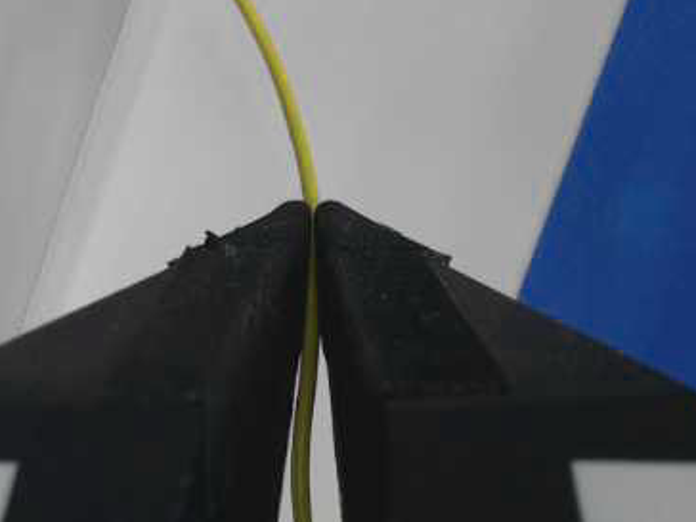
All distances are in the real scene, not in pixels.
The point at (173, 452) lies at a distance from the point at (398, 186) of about 155 mm.
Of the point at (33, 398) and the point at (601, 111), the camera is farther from the point at (601, 111).
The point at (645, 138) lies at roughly 241 mm from the camera.
